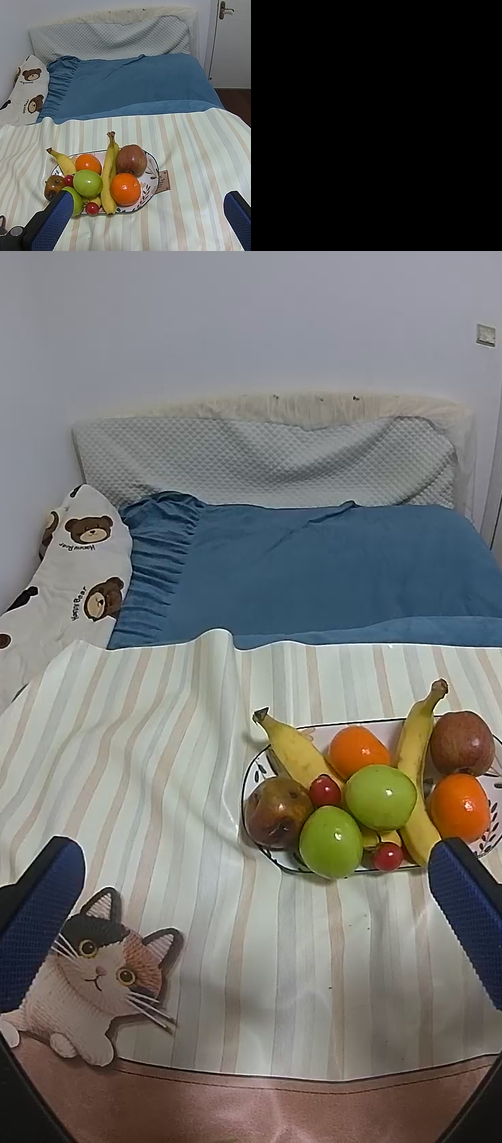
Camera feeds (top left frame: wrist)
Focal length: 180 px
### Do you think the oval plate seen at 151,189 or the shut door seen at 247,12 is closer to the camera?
The oval plate

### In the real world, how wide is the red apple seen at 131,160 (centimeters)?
6.5 centimeters

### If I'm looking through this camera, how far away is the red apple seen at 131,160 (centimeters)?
36.7 centimeters

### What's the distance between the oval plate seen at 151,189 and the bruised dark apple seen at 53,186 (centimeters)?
21.3 centimeters

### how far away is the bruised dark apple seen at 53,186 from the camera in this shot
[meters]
0.350 meters

